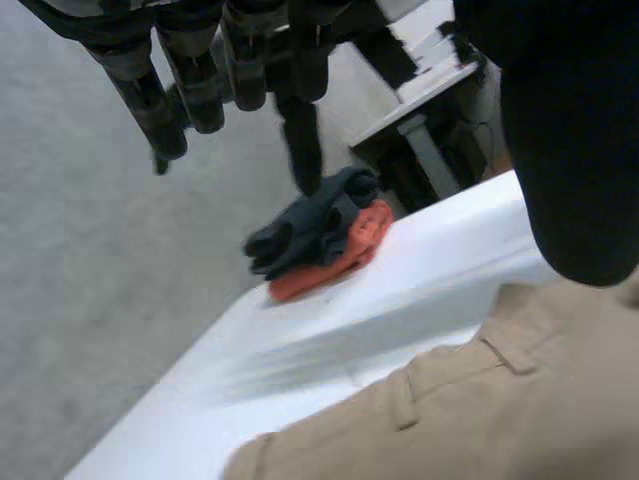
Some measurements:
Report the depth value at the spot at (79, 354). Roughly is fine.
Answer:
Looks like 65 centimeters.
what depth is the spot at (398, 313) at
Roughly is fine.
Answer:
It's 42 centimeters away.
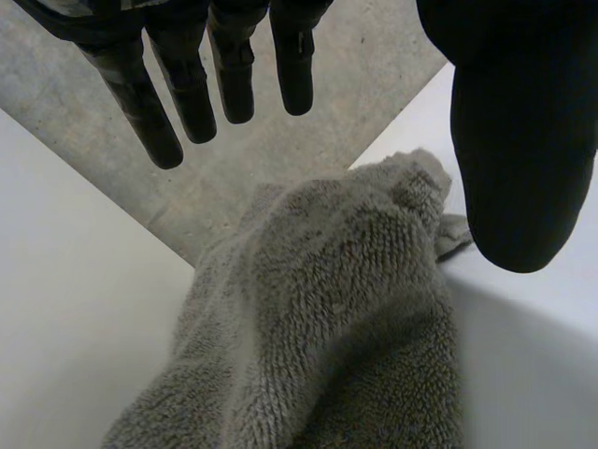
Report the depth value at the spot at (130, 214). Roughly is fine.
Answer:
Looks like 44 centimeters.
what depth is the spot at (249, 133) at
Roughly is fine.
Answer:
It's 45 centimeters away.
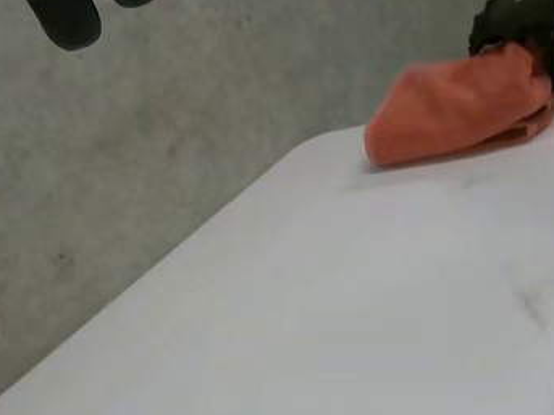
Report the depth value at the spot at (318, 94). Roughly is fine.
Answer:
Looks like 105 centimeters.
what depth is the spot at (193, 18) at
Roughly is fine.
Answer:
It's 87 centimeters away.
